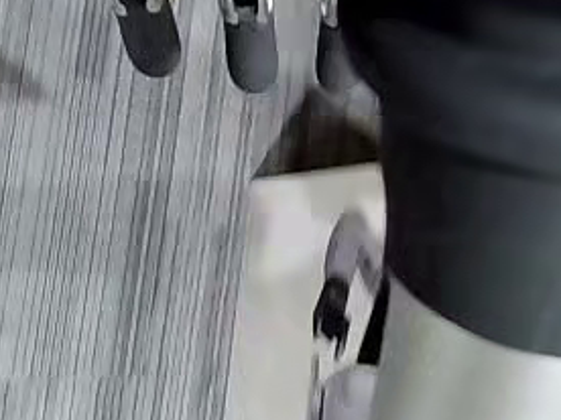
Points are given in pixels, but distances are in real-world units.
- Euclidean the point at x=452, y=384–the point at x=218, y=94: 61.7 cm
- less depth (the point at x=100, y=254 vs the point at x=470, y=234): the point at x=470, y=234
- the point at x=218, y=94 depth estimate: 66.3 cm
